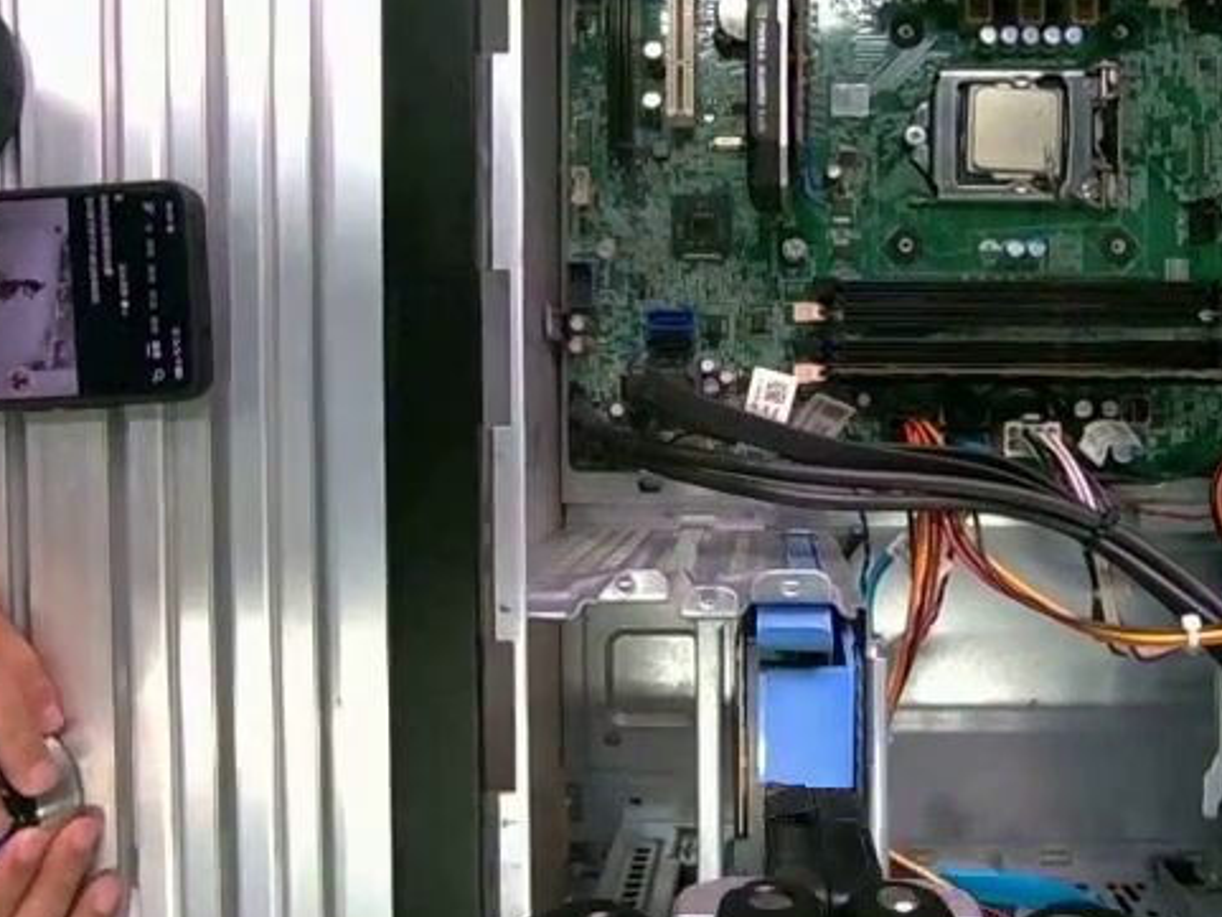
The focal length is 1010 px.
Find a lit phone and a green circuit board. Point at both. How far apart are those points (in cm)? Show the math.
Lit phone: at (69, 298), depth ≈ 36.1 cm
Green circuit board: at (959, 67), depth ≈ 34.8 cm
Difference in the image plane ≈ 32.9 cm
Depth difference = 36.1 - 34.8 = 1.3 cm
Distance = sqrt(difference in the image plane^2 + depth difference^2) = sqrt(32.9^2 + 1.3^2) = 32.9 cm
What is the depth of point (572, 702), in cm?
36.9
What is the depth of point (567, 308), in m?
0.343
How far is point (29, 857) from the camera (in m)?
0.355
